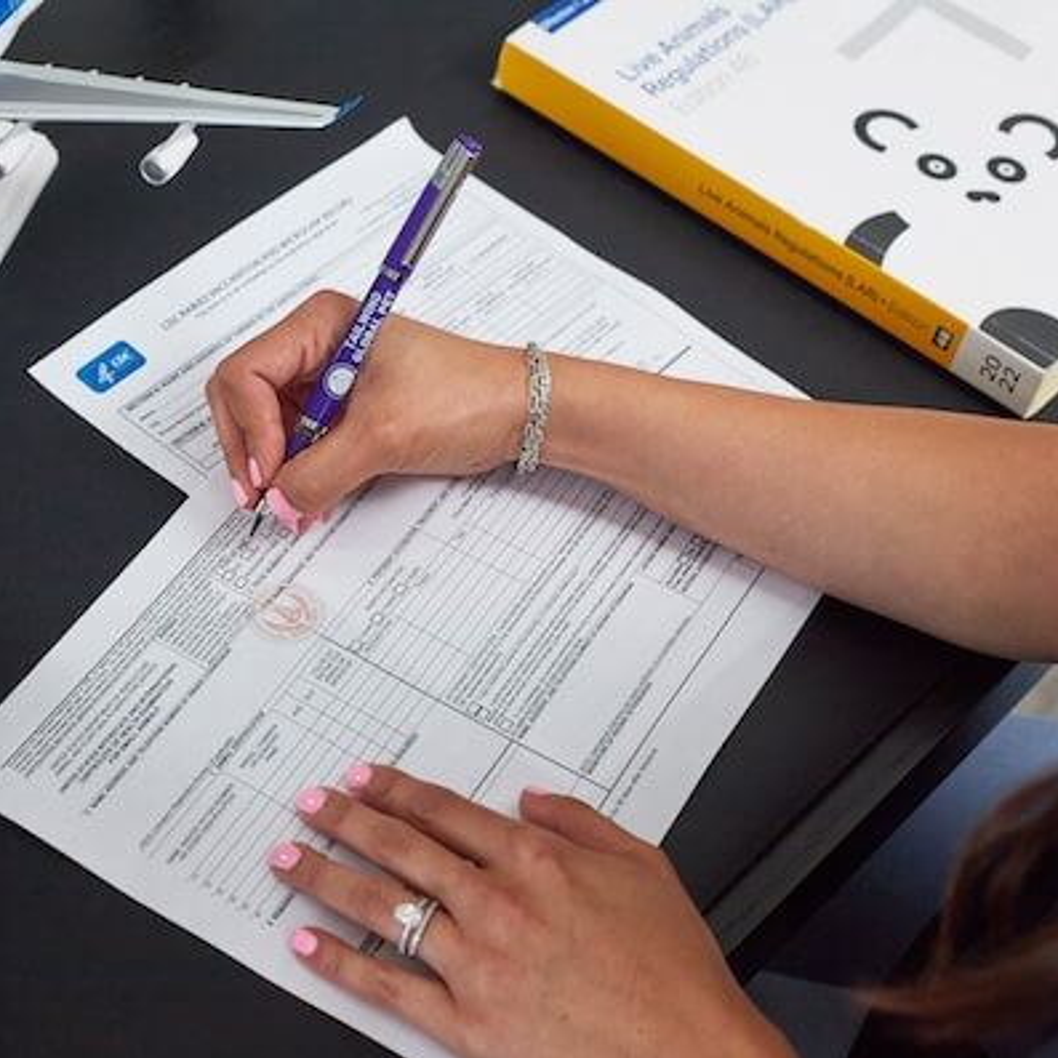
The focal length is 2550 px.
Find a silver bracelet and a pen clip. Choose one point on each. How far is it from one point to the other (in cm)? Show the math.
Silver bracelet: at (534, 409), depth ≈ 84.9 cm
Pen clip: at (441, 195), depth ≈ 80.1 cm
Difference across the image ≈ 7.2 cm
Depth difference = 84.9 − 80.1 = 4.8 cm
Total distance = √(difference across the image² + depth difference²) = √(7.2² + 4.8²) = 8.7 cm
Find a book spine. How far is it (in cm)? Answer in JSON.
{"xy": [774, 230], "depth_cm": 91.9}
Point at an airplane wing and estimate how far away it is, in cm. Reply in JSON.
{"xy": [110, 102], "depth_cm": 87.9}
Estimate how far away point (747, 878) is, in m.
0.774
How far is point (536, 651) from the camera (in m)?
0.815
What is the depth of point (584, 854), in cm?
76.2
